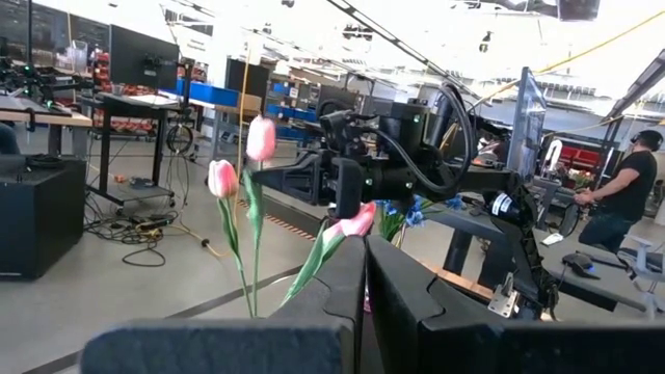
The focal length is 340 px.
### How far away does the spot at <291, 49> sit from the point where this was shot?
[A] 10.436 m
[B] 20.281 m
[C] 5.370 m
C

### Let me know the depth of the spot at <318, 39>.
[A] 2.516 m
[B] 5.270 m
B

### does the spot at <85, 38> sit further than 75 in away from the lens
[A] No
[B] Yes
B

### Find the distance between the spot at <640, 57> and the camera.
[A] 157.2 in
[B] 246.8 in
A

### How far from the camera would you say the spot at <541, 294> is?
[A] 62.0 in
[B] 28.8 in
B

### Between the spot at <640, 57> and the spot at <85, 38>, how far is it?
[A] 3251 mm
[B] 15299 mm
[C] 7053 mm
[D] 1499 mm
C

